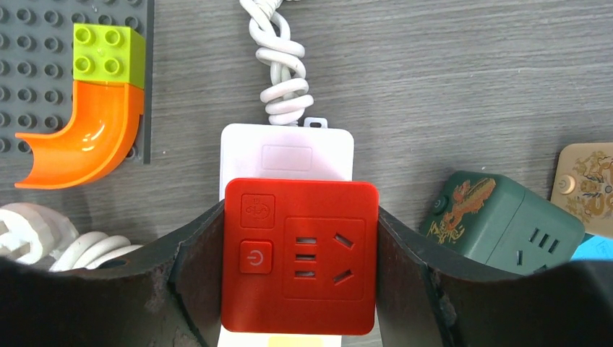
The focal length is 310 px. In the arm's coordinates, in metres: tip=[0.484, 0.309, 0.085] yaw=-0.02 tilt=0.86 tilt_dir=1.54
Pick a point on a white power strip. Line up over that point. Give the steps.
White power strip: at (305, 152)
Going straight down, the gripper lands at: (301, 209)
Offset right in the image ≈ 0.001 m
Offset up in the image ≈ 0.028 m
Image right, in the arm's axes = (cos(yaw), sin(yaw)) = (cos(-0.02), sin(-0.02)) = (1.000, -0.020)
Image up, in the arm's axes = (-sin(yaw), cos(yaw)) = (0.020, 1.000)
Move = offset right × image right + offset up × image up = 0.001 × (1.000, -0.020) + 0.028 × (0.020, 1.000) = (0.002, 0.028) m
Goal = tip + move = (0.484, 0.309) + (0.002, 0.028) = (0.486, 0.337) m
Distance to move = √(0.002² + 0.028²) = 0.028 m
Lined up already (within 0.02 m)? 0.028 ≥ 0.02, so no
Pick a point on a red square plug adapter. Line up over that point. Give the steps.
Red square plug adapter: at (301, 223)
Going straight down, the gripper lands at: (301, 209)
Offset right in the image ≈ 0.000 m
Offset up in the image ≈ -0.001 m
Image right, in the arm's axes = (cos(yaw), sin(yaw)) = (cos(-0.02), sin(-0.02)) = (1.000, -0.020)
Image up, in the arm's axes = (-sin(yaw), cos(yaw)) = (0.020, 1.000)
Move = offset right × image right + offset up × image up = 0.000 × (1.000, -0.020) + (-0.001) × (0.020, 1.000) = (0.000, -0.001) m
Goal = tip + move = (0.484, 0.309) + (0.000, -0.001) = (0.484, 0.308) m
Distance to move = √(0.000² + (-0.001)²) = 0.001 m
Lined up already (within 0.02 m)? 0.001 < 0.02, so yes
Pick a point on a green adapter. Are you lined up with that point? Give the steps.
Green adapter: at (492, 220)
Going straight down, the gripper lands at: (301, 209)
Offset right in the image ≈ 0.100 m
Offset up in the image ≈ -0.007 m
Image right, in the arm's axes = (cos(yaw), sin(yaw)) = (cos(-0.02), sin(-0.02)) = (1.000, -0.020)
Image up, in the arm's axes = (-sin(yaw), cos(yaw)) = (0.020, 1.000)
Move = offset right × image right + offset up × image up = 0.100 × (1.000, -0.020) + (-0.007) × (0.020, 1.000) = (0.100, -0.009) m
Goal = tip + move = (0.484, 0.309) + (0.100, -0.009) = (0.584, 0.300) m
Distance to move = √(0.100² + (-0.009)²) = 0.100 m
Lined up (within 0.02 m)? 0.100 ≥ 0.02, so no
